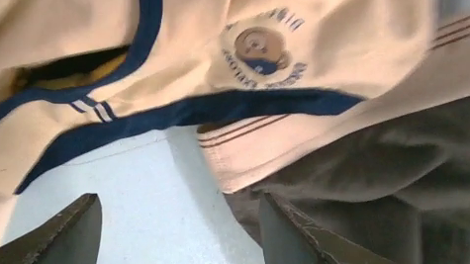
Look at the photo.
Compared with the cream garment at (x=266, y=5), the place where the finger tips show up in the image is lower.
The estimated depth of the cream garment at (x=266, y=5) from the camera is 15.5 centimetres.
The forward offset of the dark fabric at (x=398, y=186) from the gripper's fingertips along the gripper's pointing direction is 4.8 centimetres.
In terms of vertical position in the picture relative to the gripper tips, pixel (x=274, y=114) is further up.
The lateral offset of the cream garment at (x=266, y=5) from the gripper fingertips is 3.2 centimetres to the right.
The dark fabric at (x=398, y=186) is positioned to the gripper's right.
